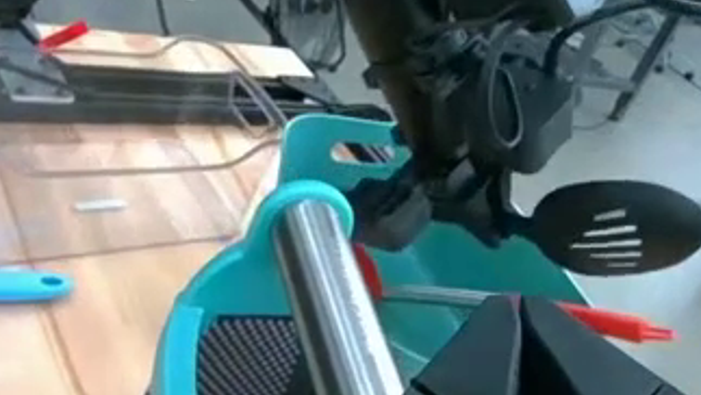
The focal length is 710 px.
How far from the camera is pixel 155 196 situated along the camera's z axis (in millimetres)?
640

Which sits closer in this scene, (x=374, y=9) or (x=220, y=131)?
(x=374, y=9)

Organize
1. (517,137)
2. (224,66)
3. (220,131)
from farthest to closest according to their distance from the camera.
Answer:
1. (224,66)
2. (220,131)
3. (517,137)

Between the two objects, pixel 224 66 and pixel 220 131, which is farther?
pixel 224 66

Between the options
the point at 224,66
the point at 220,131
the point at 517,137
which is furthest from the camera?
the point at 224,66

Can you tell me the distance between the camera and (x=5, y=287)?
1.629 feet

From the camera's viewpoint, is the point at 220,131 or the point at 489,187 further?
the point at 220,131

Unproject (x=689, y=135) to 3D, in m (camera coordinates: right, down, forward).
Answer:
(2.069, -0.384, 4.077)

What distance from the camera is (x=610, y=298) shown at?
2351mm

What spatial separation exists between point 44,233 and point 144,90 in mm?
221

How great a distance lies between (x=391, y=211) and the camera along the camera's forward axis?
0.382 m

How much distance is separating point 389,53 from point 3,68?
16.87 inches

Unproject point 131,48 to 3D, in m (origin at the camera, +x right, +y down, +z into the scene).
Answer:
(-0.233, -0.161, 0.816)

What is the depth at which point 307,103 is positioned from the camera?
844 mm

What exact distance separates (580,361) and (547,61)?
0.324 m

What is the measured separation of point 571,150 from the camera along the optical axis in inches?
127.52

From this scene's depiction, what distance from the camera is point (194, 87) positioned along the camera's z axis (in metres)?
0.778

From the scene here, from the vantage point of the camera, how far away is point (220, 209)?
655 mm

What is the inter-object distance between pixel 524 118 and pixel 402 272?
0.273 meters

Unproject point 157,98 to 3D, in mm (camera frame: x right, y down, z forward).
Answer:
(-185, -97, 734)

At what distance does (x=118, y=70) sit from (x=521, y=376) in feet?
2.381

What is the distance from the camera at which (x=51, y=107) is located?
678mm

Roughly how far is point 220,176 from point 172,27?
2.270 m
